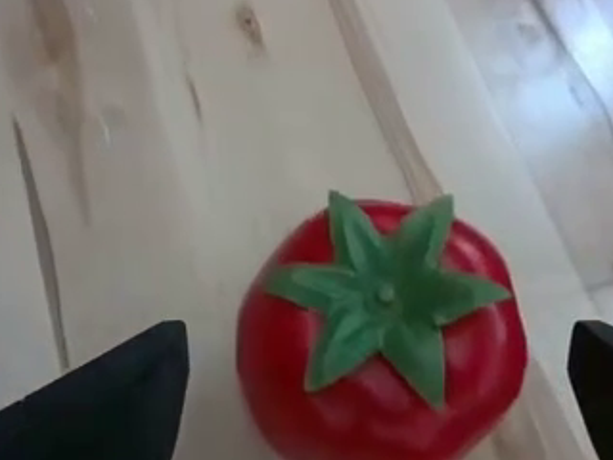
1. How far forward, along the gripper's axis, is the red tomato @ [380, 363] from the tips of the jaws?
13 millimetres.
